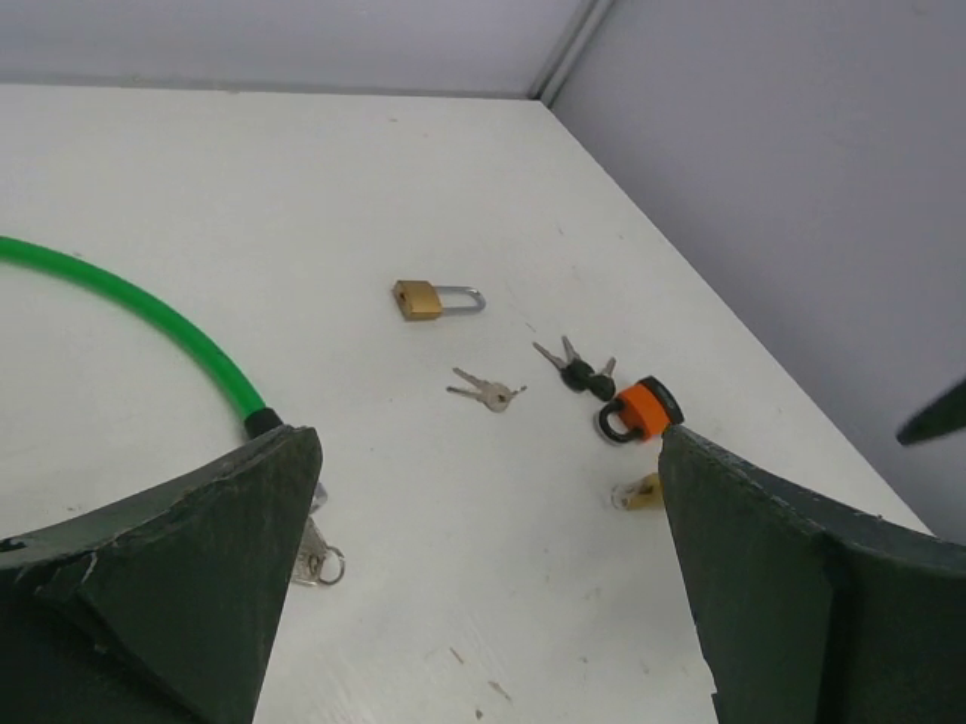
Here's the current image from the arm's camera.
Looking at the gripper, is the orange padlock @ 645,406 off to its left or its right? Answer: right
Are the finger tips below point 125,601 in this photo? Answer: no
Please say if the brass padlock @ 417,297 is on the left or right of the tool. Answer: left
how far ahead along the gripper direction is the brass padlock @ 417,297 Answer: 22.1 centimetres
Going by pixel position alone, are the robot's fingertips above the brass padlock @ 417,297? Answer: no
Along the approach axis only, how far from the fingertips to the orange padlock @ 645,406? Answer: 18.4 centimetres
